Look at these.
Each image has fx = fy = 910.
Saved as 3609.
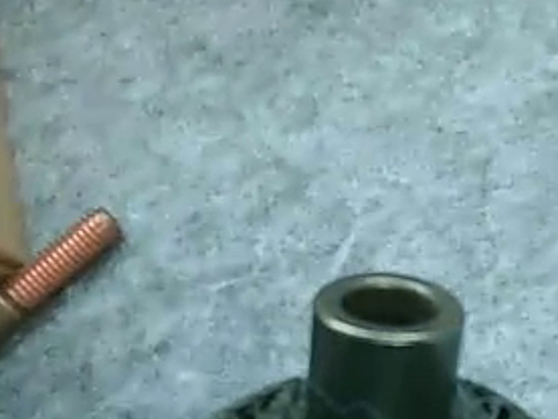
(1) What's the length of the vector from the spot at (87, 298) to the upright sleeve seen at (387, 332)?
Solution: Roughly 128 mm
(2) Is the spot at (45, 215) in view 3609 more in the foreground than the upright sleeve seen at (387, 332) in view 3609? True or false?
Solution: False
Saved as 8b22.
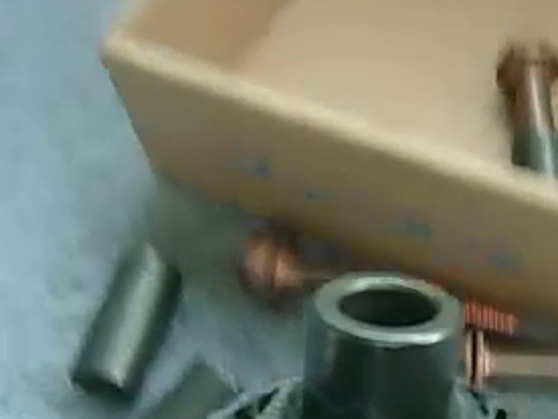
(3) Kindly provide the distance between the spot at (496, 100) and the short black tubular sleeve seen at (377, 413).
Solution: Roughly 192 mm
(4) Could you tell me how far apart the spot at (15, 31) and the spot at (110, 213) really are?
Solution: Roughly 95 mm
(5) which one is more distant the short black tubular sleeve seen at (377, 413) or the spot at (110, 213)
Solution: The spot at (110, 213)
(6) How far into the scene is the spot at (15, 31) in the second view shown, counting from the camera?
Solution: Roughly 342 mm
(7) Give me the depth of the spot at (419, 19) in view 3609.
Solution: Roughly 215 mm
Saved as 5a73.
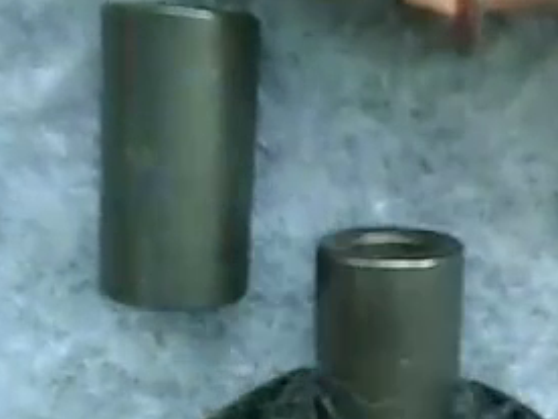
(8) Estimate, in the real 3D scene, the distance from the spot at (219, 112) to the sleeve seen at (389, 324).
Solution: Roughly 29 mm
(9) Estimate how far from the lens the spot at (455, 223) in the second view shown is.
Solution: Roughly 218 mm
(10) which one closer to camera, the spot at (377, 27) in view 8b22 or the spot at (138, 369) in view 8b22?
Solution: The spot at (138, 369) in view 8b22
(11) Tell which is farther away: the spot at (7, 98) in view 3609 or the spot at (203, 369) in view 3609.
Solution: The spot at (7, 98) in view 3609
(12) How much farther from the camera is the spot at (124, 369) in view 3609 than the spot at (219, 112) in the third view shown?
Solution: 111 mm
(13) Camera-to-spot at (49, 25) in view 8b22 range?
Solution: Roughly 341 mm
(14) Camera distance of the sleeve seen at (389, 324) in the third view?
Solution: Roughly 97 mm
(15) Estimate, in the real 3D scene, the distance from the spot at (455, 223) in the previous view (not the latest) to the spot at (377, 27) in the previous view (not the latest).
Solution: Roughly 112 mm
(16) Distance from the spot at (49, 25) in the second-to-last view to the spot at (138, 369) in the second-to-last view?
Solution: Roughly 154 mm
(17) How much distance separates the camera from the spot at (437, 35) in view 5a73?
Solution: Roughly 104 mm
